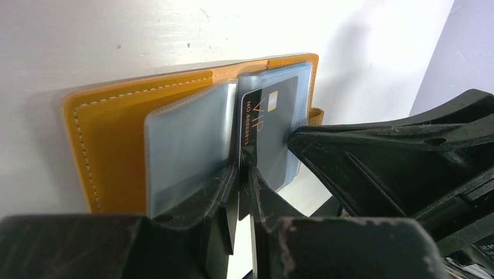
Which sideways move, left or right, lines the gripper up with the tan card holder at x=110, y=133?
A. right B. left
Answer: B
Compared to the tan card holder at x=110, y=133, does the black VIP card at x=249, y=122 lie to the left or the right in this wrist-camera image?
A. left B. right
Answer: B
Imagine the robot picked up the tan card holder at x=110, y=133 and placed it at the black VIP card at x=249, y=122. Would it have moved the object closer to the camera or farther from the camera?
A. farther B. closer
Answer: A
